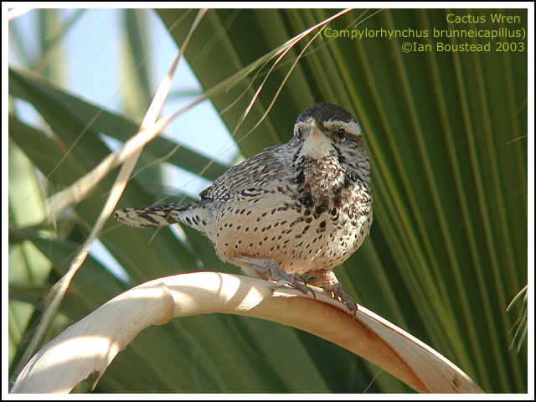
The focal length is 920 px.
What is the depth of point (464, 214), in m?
0.462
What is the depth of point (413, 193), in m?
0.458
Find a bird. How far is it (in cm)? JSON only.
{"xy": [286, 205], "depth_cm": 47.5}
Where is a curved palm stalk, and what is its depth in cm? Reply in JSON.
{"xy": [233, 299], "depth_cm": 37.4}
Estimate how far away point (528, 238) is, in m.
0.462
